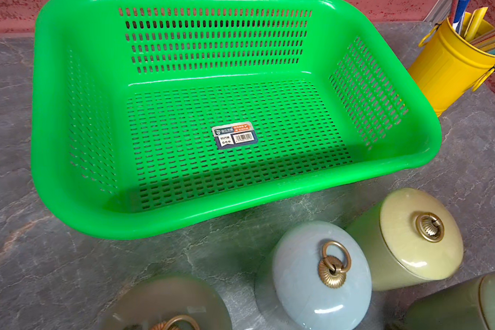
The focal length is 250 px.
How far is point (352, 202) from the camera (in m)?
0.33
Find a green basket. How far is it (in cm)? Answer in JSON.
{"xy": [159, 63], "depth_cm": 32.0}
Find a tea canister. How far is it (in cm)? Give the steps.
Location: (313, 278)
Edges: (270, 254), (366, 311)
Size in the image = sqrt((366 - 270)**2 + (311 - 254)**2) = 112 px
Physical size ~ 8.0 cm
Depth = focal length * physical size / size in the image = 250 * 8.0 / 112 = 17.9 cm
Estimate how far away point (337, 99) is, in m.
0.38
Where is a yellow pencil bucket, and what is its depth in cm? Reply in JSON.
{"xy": [453, 66], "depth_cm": 35.6}
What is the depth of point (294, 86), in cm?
39.1
